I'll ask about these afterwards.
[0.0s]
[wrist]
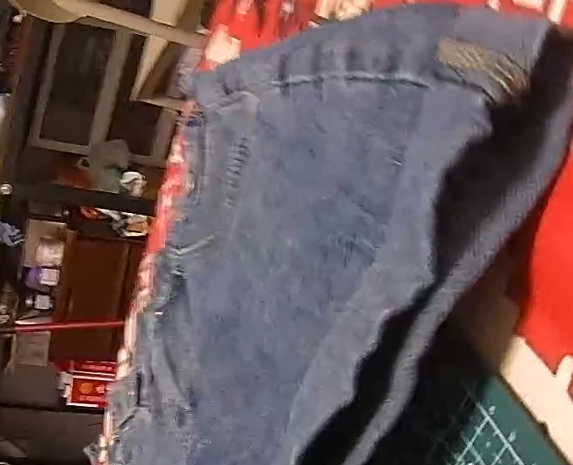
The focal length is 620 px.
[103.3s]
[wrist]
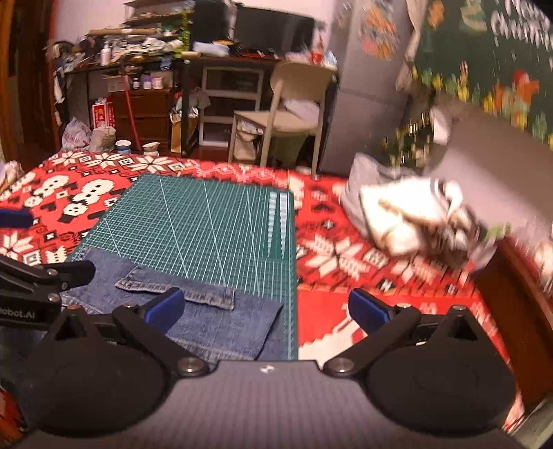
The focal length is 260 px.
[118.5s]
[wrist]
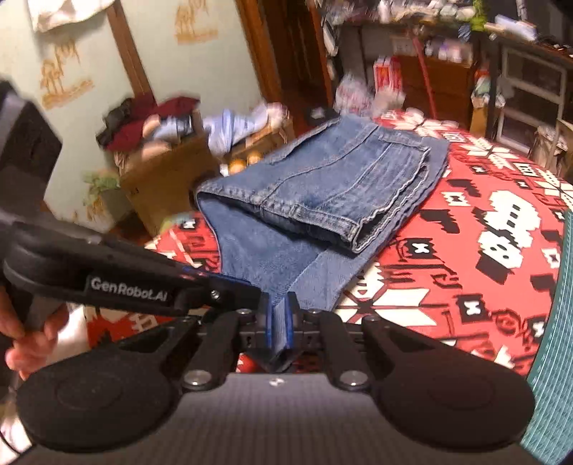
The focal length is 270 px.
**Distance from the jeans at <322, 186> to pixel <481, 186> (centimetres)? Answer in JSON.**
{"estimate_cm": 20.7}

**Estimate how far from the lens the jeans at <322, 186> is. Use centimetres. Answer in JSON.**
{"estimate_cm": 23.2}

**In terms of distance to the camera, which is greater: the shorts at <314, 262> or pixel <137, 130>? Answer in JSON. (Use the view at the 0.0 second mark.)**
{"estimate": "pixel <137, 130>"}

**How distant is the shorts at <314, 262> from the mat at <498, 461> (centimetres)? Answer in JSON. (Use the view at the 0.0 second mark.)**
{"estimate_cm": 9.9}

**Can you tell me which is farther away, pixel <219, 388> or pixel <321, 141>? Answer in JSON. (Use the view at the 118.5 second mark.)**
{"estimate": "pixel <321, 141>"}

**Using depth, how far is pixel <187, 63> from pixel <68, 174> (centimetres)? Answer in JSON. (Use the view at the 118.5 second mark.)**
{"estimate_cm": 89.6}

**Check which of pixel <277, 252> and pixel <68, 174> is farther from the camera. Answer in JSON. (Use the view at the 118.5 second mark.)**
{"estimate": "pixel <68, 174>"}

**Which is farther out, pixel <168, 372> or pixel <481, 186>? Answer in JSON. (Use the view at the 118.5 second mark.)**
{"estimate": "pixel <481, 186>"}

